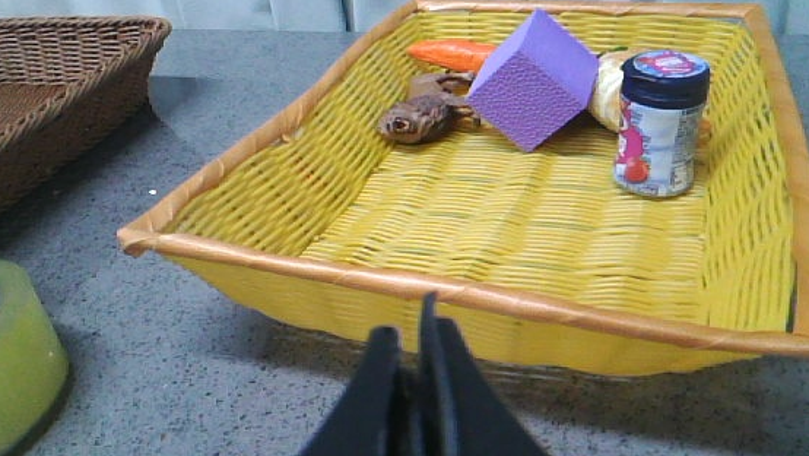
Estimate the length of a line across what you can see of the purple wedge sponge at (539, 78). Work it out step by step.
Real span ≈ 7.9 cm
Opposite edges: (496, 126), (576, 39)
Span in pixels = √((576 - 496)² + (126 - 39)²) = 118 px
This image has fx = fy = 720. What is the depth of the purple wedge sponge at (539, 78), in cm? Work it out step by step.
Distance = focal length · real span / span in pixels = 720 · 7.9 / 118 = 48.2 cm
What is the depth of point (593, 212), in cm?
43.6
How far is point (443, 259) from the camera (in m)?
0.404
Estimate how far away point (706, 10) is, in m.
0.552
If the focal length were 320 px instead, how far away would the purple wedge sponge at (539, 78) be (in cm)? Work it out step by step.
Distance = focal length · real span / span in pixels = 320 · 7.9 / 118 = 21.4 cm
